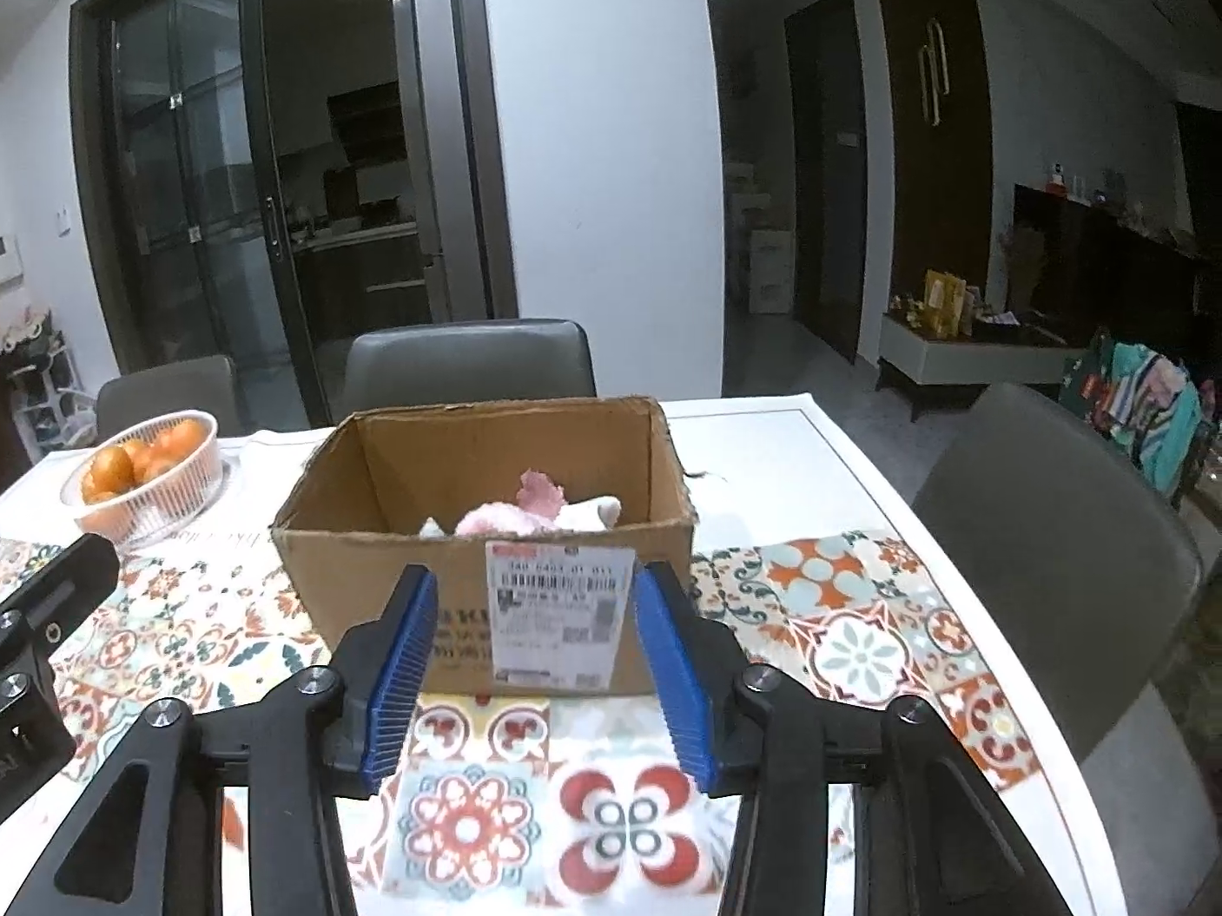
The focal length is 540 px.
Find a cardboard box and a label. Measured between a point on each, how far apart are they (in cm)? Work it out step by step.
Cardboard box: pixel (389, 470), depth ≈ 41.4 cm
Label: pixel (558, 599), depth ≈ 27.2 cm
Offset in the image plane ≈ 14.1 cm
Depth offset = 41.4 - 27.2 = 14.2 cm
Distance = √(offset in the image plane² + depth offset²) = √(14.1² + 14.2²) = 20.0 cm
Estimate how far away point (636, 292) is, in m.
1.421
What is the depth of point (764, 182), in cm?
304.3
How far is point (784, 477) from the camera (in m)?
0.521
